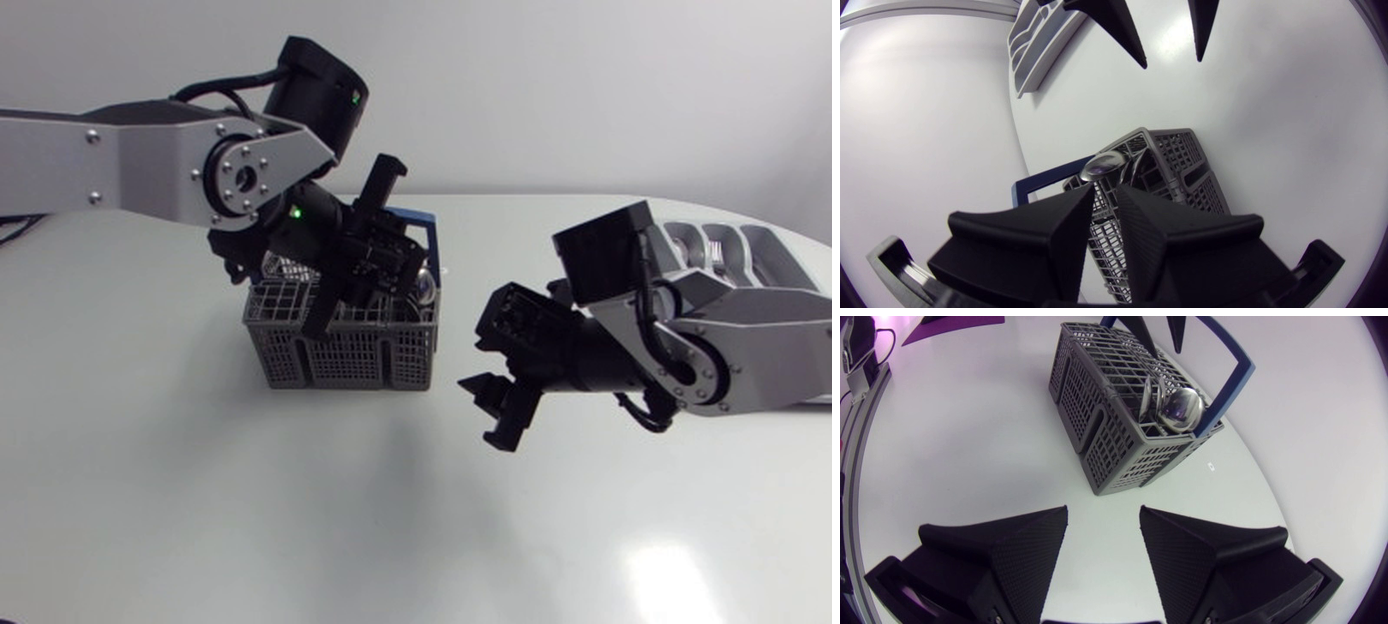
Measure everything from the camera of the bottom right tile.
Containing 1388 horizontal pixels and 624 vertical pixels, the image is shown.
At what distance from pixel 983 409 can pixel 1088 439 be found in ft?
0.56

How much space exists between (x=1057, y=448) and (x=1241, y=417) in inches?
21.95

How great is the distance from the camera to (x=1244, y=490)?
0.37 m

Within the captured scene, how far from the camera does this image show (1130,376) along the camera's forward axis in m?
0.18

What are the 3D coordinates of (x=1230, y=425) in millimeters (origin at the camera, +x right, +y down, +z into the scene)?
(391, -108, 515)

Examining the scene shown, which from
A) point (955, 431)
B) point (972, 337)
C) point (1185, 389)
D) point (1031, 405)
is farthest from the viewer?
point (972, 337)

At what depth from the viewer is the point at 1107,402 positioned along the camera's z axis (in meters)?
0.17

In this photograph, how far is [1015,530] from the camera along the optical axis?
0.208ft

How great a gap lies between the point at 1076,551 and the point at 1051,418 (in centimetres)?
18.9

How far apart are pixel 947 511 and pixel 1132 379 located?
247 millimetres

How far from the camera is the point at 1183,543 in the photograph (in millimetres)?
62

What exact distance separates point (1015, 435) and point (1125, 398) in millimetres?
158

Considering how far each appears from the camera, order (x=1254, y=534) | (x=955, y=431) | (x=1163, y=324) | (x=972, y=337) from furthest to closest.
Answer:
(x=1163, y=324)
(x=972, y=337)
(x=955, y=431)
(x=1254, y=534)

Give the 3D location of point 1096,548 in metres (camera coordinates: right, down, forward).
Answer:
(-0.011, 0.098, 0.201)

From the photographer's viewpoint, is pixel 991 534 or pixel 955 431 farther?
pixel 955 431

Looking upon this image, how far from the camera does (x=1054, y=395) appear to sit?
28.7 cm

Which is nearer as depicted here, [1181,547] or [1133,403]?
[1181,547]

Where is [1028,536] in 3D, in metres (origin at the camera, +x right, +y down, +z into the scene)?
(-0.031, 0.031, 0.070)

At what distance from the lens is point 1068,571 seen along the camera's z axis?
0.578 ft

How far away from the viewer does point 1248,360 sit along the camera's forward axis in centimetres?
10.7

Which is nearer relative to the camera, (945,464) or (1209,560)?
(1209,560)

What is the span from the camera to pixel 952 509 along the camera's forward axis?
0.16 metres

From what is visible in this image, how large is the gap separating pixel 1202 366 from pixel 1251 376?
0.18m
